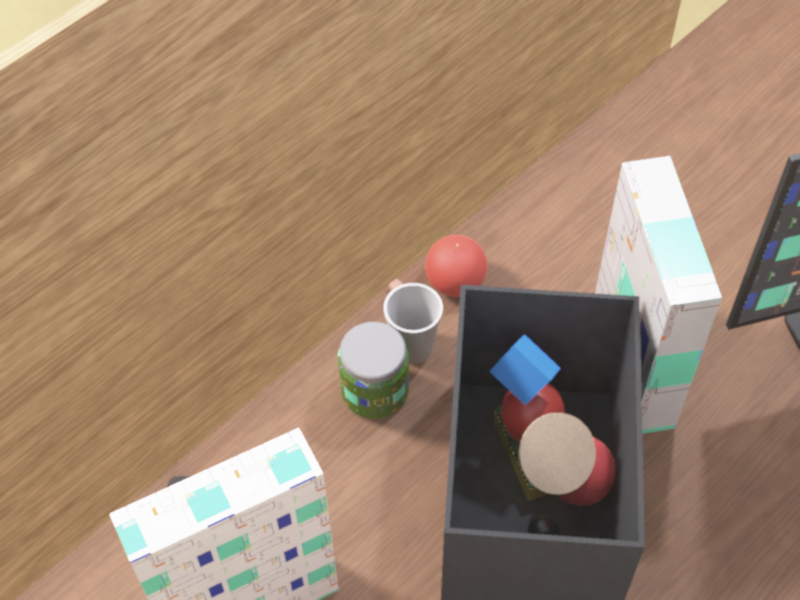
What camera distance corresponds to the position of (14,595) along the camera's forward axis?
84.42 inches

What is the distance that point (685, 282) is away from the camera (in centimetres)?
138.3

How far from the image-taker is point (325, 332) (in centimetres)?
240.7

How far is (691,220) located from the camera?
4.683ft

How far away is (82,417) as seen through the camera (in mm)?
1965

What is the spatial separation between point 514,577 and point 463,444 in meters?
0.246

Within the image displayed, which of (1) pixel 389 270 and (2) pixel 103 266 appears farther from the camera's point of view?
(1) pixel 389 270

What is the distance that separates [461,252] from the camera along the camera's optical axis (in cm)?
167.7

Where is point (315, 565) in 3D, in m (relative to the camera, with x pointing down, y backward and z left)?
(0.288, -1.417, 0.092)

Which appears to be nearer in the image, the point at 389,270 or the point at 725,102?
the point at 725,102

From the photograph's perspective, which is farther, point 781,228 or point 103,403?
point 103,403

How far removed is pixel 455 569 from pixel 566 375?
0.329m

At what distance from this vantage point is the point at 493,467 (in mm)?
1589

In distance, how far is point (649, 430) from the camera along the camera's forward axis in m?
1.612

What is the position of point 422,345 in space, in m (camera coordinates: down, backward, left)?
(0.057, -1.627, -0.028)

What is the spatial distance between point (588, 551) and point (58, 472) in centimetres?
99.3

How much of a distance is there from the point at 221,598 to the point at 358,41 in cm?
87.7
